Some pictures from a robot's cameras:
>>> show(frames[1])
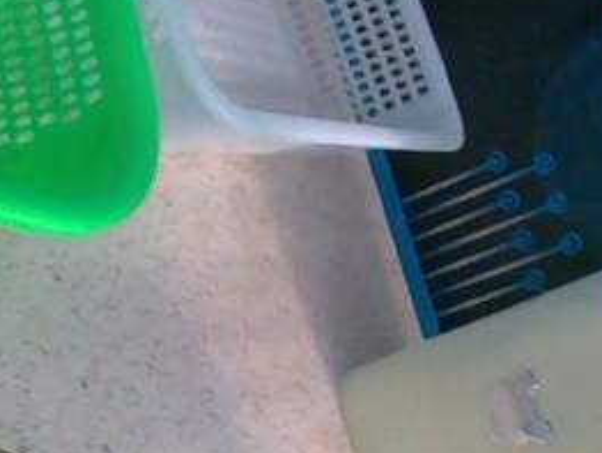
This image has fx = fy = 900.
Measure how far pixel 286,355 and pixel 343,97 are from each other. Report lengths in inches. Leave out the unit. 9.3
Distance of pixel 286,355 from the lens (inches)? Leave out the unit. 22.4
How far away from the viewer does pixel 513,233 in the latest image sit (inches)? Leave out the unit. 30.9
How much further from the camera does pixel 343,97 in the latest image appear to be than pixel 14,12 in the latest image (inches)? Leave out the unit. 12.4
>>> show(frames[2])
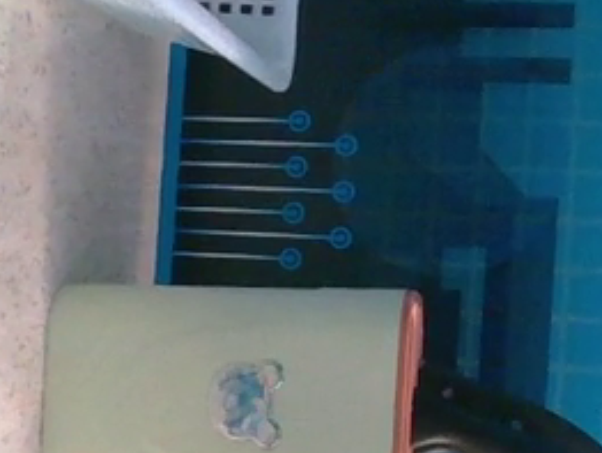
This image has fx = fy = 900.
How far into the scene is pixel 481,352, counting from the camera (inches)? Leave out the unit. 26.8
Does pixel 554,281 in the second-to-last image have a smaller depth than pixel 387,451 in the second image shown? no
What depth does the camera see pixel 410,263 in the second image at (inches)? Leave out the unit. 27.6
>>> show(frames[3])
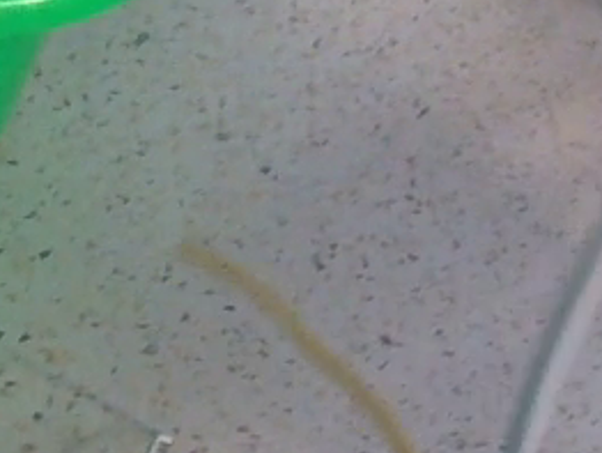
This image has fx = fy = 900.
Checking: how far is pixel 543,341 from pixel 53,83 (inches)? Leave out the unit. 6.9
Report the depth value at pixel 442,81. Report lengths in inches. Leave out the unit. 13.7
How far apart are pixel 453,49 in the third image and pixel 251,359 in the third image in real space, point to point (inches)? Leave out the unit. 6.7
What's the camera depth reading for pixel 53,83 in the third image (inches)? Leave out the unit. 11.1
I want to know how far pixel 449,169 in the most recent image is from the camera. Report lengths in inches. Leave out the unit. 12.7
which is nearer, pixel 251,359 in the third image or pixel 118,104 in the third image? pixel 251,359 in the third image
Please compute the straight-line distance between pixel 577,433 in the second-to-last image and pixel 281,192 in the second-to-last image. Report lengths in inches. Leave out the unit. 12.2
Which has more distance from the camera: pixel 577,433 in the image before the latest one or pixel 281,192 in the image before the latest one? pixel 281,192 in the image before the latest one
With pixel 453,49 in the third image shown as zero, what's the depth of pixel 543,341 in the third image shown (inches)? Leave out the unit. -2.8
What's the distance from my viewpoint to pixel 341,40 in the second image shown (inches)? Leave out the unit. 29.2
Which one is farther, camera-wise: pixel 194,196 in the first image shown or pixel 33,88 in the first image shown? pixel 194,196 in the first image shown
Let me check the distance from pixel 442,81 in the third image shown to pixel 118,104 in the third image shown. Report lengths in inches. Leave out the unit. 5.0
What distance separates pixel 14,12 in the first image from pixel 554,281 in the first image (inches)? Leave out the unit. 20.2
